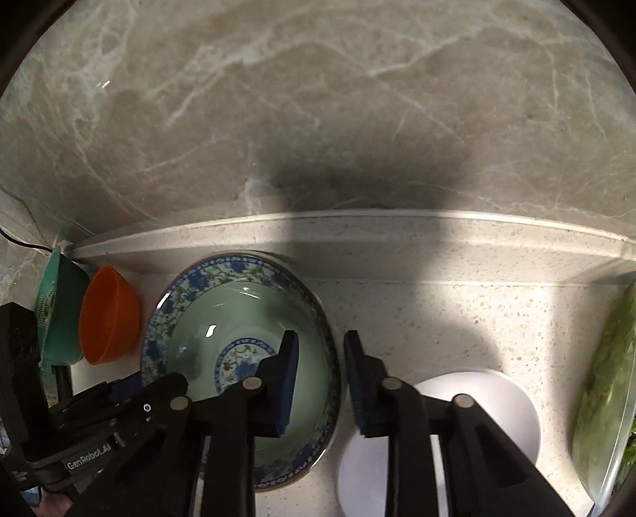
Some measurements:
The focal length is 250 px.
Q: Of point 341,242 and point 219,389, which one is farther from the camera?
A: point 219,389
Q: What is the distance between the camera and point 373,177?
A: 4.3 inches
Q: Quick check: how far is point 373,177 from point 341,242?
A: 1.6 inches
